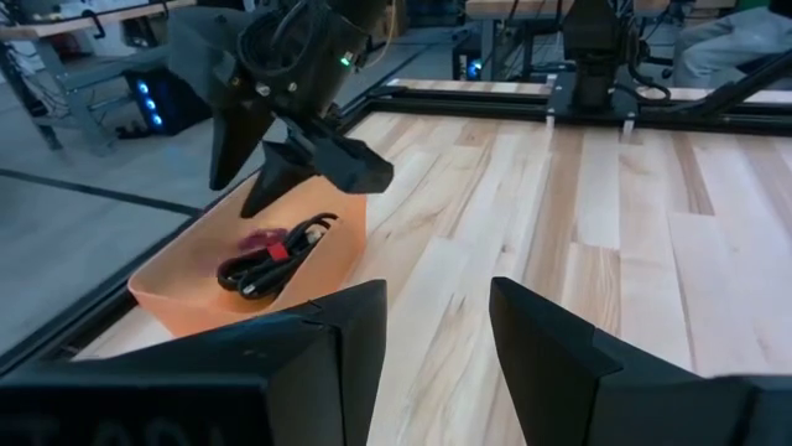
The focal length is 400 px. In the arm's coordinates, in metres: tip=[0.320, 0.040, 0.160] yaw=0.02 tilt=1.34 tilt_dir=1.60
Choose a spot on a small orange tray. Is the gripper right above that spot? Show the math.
Small orange tray: pixel (175, 286)
Spot straight below the gripper: below the picture
Offset right in the picture ≈ -0.206 m
Offset up in the picture ≈ 0.169 m
Picture right, in the arm's axes = (cos(yaw), sin(yaw)) = (cos(0.02), sin(0.02)) = (1.000, 0.020)
Picture up, in the arm's axes = (-sin(yaw), cos(yaw)) = (-0.020, 1.000)
Move = offset right × picture right + offset up × picture up = -0.206 × (1.000, 0.020) + 0.169 × (-0.020, 1.000) = (-0.209, 0.165) m
Goal = tip + move = (0.320, 0.040) + (-0.209, 0.165) = (0.111, 0.205) m
Distance to move = √((-0.209)² + 0.165²) = 0.266 m
Lined up (within 0.02 m)? 0.266 ≥ 0.02, so no
